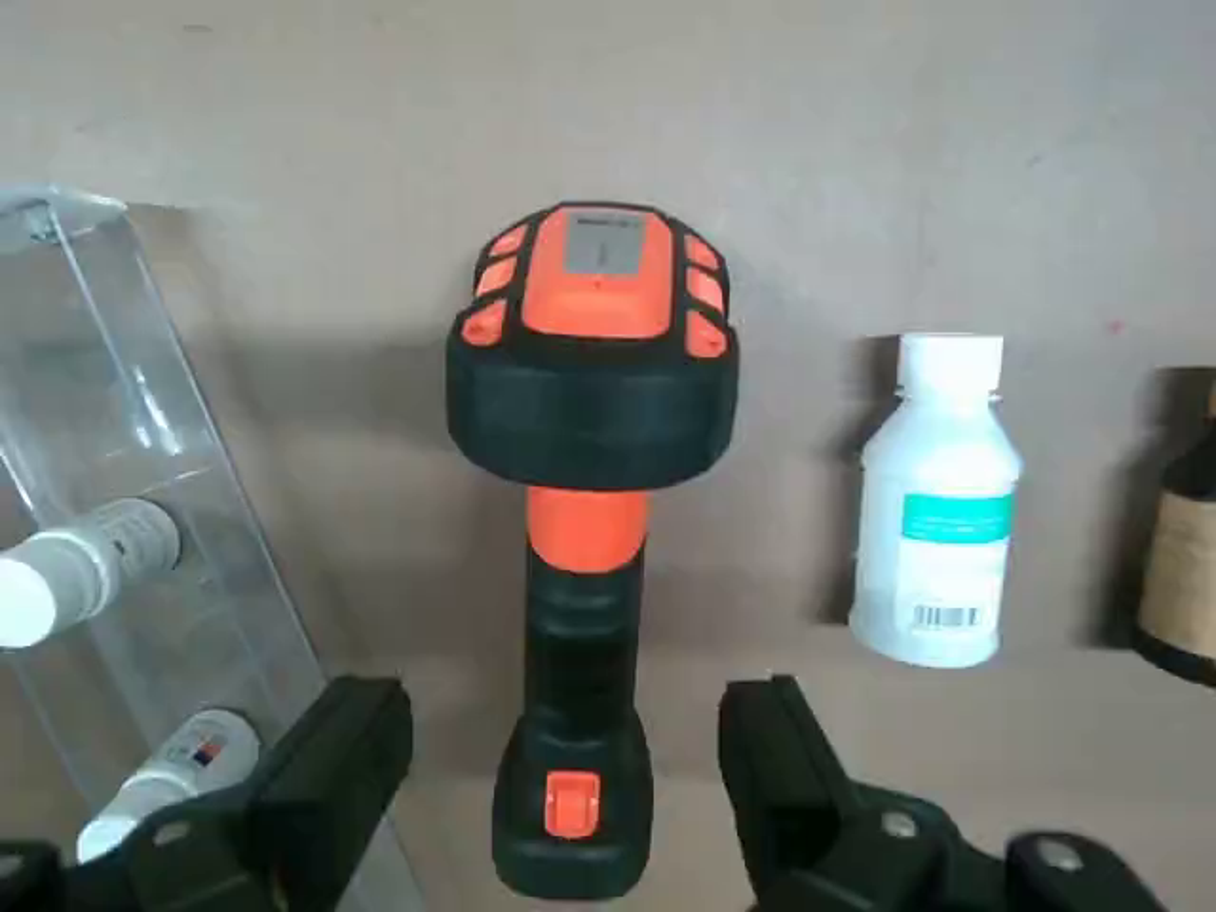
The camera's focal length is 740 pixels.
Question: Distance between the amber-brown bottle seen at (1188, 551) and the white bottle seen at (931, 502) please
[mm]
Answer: The distance is about 91 millimeters.

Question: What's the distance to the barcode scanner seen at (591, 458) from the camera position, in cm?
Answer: 15.7 centimeters, roughly.

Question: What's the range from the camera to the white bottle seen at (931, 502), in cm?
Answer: The depth is 21.3 centimeters.

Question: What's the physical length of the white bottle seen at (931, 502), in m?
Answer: Probably 0.099 meters.

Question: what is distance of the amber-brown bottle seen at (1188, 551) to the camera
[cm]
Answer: Looks like 22.9 centimeters.

